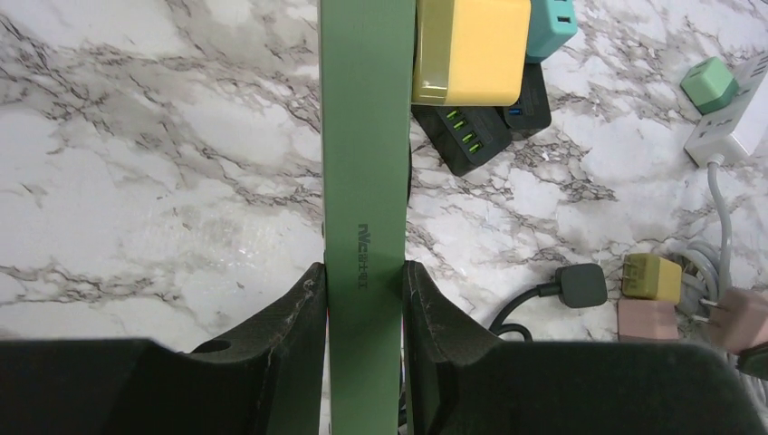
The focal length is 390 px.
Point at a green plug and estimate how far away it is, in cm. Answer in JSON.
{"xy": [710, 86], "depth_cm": 42.0}
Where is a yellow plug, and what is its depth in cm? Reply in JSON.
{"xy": [651, 278], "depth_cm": 35.3}
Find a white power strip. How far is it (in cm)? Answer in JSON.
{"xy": [732, 129], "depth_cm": 38.8}
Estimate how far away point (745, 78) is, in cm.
43.7
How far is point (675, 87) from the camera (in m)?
0.438
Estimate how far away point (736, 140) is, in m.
0.384
